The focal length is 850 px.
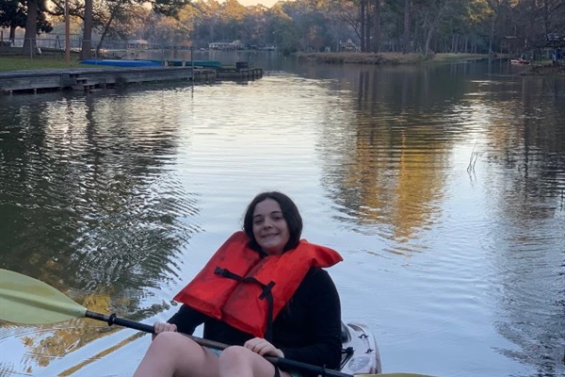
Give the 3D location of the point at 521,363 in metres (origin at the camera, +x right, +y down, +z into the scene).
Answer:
(1.51, 1.11, 5.42)

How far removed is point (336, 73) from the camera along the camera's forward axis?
2212 inches

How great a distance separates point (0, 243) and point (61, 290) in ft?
5.56

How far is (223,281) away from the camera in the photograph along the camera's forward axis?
3.82 meters

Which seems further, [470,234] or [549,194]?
[549,194]

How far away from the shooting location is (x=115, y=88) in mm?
35219

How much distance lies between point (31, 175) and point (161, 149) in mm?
3515

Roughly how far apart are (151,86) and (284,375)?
34.8 meters

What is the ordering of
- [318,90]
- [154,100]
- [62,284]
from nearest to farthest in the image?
[62,284]
[154,100]
[318,90]

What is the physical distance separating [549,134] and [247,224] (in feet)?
50.5

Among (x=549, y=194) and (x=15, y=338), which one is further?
(x=549, y=194)

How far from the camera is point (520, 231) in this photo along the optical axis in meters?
8.85

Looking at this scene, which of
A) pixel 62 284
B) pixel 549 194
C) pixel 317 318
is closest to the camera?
pixel 317 318

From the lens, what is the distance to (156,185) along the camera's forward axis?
37.1 ft

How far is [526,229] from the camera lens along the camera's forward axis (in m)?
8.95

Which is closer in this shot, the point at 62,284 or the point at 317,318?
the point at 317,318

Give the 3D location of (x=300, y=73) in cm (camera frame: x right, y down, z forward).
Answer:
(118, -737, 5506)

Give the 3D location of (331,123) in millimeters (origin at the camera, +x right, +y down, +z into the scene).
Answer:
(1182, -1542, 20438)

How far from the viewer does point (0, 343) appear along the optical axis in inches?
216

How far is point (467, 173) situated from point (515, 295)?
6017mm

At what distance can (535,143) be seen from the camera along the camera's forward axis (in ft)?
53.8

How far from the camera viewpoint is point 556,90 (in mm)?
35562

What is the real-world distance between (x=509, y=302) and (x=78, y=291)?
3.34 meters
